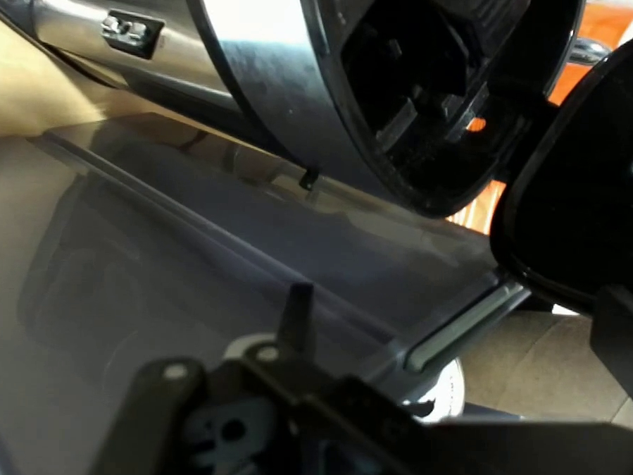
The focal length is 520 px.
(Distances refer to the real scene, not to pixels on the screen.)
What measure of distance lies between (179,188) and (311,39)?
0.16 m

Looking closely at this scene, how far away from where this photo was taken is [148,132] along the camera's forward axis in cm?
38.0

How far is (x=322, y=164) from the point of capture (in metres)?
0.20

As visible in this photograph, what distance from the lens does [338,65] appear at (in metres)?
0.15

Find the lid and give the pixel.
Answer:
(613, 222)

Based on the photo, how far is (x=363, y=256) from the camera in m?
0.22

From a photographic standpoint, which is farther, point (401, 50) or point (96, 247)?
point (96, 247)

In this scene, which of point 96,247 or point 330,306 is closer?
point 330,306

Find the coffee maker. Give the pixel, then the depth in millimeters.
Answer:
(261,58), 168 millimeters

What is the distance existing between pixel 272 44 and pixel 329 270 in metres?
0.09

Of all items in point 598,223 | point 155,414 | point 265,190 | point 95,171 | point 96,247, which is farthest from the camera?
point 95,171

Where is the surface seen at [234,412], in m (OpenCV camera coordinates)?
(-0.017, 0.038, 0.113)

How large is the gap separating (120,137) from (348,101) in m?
0.26

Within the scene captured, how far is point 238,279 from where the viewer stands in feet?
0.69

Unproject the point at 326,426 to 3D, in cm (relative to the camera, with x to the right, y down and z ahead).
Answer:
(0.2, 3.2, 8.8)

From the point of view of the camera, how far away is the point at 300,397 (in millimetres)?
96

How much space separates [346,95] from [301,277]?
7.8 centimetres

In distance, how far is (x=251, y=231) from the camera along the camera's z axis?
240mm

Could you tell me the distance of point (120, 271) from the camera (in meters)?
0.22
